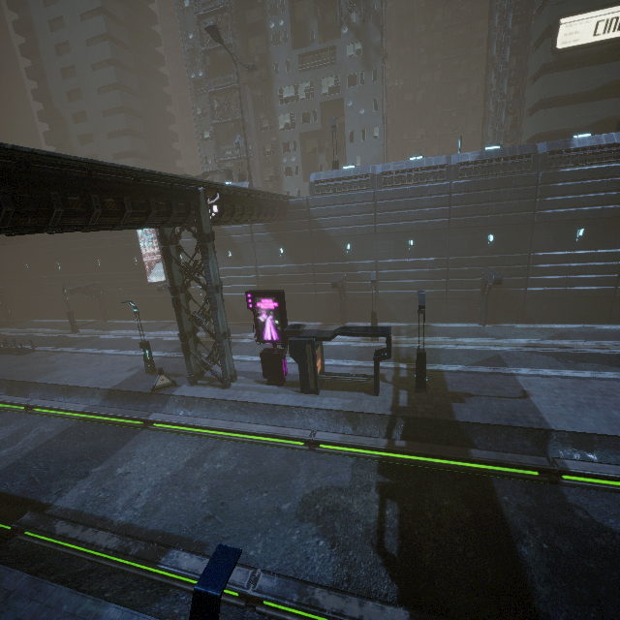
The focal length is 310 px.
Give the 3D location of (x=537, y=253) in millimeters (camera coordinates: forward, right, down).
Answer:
(24562, 18000, -4490)

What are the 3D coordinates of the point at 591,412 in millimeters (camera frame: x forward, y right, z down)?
(14664, 13312, 4835)

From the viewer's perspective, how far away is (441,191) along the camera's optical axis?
25.1 m

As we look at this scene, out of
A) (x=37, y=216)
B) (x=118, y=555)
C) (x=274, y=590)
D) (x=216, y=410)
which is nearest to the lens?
(x=274, y=590)

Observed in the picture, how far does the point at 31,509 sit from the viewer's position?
13.2 meters

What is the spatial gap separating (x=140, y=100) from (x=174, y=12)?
36.5m

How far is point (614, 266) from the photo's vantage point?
2338 centimetres

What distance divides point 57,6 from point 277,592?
7151cm

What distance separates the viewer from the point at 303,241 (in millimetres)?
29625

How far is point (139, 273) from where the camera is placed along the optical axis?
1409 inches

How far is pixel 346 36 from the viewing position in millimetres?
35875

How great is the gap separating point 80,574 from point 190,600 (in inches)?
159

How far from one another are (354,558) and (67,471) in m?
14.3

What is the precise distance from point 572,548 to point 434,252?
832 inches

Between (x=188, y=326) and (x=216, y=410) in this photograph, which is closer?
(x=216, y=410)

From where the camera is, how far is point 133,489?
13.8m

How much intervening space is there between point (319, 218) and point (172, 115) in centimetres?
4587

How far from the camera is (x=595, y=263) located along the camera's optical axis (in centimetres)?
2370

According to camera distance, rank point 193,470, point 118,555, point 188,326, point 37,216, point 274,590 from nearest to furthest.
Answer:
point 274,590 → point 37,216 → point 118,555 → point 193,470 → point 188,326

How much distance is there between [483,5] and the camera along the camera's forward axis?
51.4 metres

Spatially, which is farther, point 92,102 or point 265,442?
point 92,102

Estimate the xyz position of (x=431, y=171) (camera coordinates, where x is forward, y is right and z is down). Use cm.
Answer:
(2538, 995, -1130)

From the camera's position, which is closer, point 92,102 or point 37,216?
point 37,216
